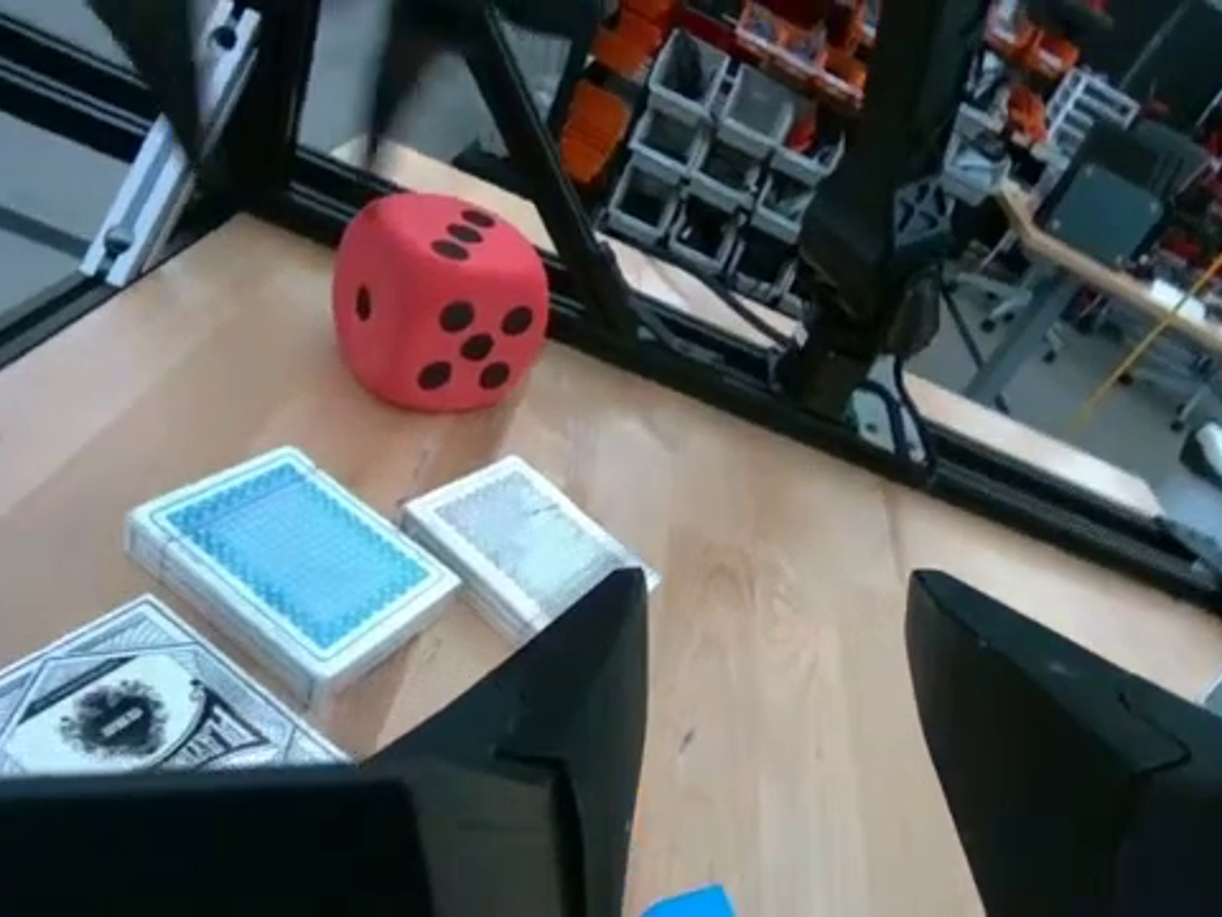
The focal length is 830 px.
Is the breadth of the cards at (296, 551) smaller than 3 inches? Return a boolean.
false
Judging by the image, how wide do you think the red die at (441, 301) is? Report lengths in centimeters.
9.9 centimeters
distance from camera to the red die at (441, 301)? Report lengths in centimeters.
36.0 centimeters
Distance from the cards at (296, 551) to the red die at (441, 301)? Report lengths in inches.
5.1 inches
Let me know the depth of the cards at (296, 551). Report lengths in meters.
0.286 meters
